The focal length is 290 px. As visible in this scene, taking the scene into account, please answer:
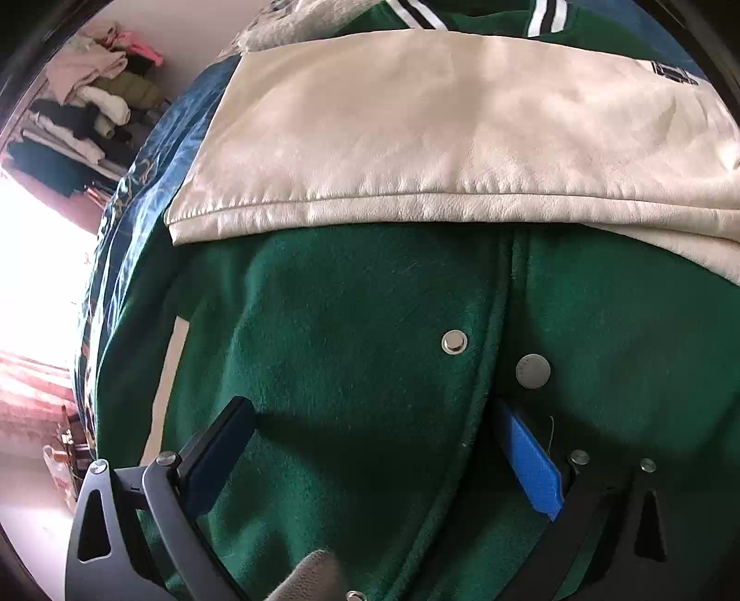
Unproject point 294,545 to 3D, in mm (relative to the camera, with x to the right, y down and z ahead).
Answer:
(-35, 110, 95)

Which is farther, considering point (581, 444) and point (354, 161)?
point (354, 161)

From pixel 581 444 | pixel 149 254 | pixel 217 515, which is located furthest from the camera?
pixel 149 254

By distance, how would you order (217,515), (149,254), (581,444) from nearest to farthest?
1. (581,444)
2. (217,515)
3. (149,254)

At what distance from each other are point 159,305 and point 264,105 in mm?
176

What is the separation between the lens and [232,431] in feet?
0.294

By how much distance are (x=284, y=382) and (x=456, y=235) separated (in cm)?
9.9

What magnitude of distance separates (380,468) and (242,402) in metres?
0.061

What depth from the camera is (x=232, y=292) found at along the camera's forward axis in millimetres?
151

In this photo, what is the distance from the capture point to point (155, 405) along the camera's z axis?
15.6cm

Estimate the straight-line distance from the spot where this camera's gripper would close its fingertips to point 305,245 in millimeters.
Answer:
74

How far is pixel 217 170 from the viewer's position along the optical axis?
165 millimetres

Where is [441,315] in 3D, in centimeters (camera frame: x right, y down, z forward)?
(2.8, 0.2, 11.0)

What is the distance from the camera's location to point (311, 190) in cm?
13.1

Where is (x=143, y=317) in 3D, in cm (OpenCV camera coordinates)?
(-17.3, 0.5, 16.6)

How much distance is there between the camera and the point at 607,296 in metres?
0.089

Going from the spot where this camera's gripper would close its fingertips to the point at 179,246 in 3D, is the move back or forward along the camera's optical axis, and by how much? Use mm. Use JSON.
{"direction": "forward", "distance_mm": 46}

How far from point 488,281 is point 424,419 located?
0.197ft

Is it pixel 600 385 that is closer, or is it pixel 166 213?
pixel 600 385

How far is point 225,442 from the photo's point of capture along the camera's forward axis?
82 millimetres

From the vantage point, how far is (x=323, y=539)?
0.093 metres

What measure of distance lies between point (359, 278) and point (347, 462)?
78 mm

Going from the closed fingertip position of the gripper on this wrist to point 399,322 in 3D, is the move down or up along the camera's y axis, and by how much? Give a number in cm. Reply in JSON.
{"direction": "up", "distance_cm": 3.0}

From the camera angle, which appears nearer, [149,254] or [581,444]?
[581,444]

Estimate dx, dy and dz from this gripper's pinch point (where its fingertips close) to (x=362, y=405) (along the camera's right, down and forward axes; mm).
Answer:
(-3, 2, -24)

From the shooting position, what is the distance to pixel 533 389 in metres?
0.096

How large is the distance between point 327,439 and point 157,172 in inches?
19.37
